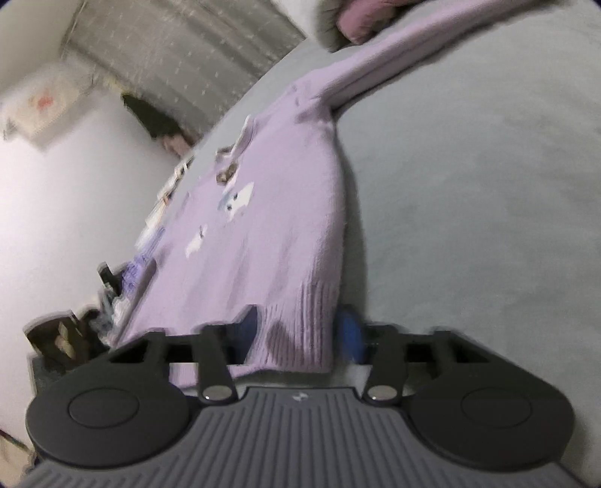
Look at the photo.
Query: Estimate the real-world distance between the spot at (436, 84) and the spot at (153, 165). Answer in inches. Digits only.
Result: 111.9
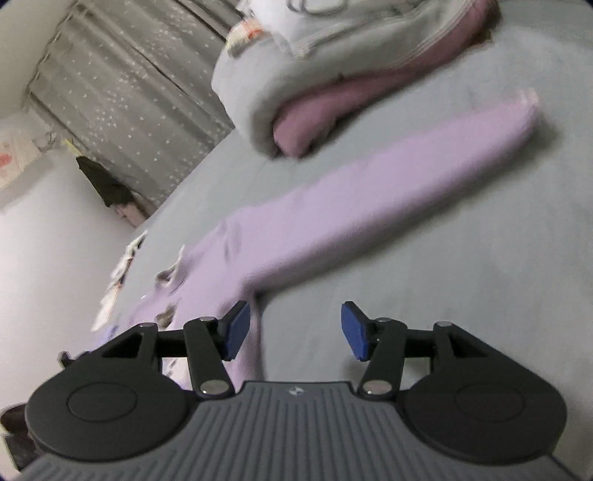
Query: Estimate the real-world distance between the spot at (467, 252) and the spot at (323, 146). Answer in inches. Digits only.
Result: 12.9
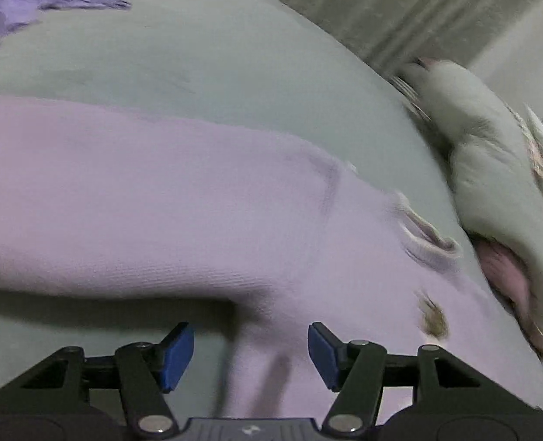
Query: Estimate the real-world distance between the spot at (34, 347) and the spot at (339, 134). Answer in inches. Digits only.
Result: 17.8
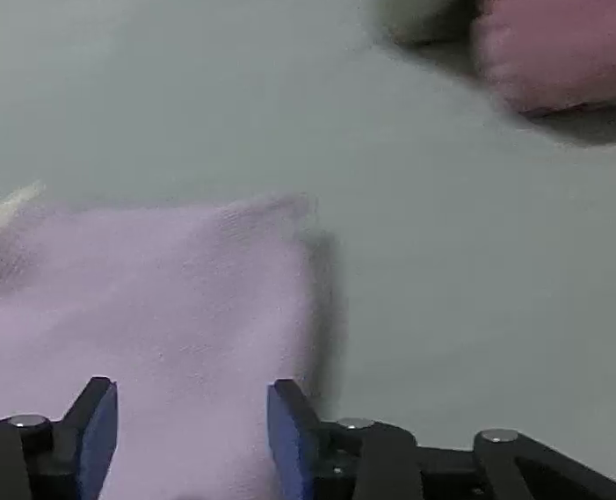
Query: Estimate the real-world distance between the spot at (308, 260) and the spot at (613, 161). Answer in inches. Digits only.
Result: 6.7
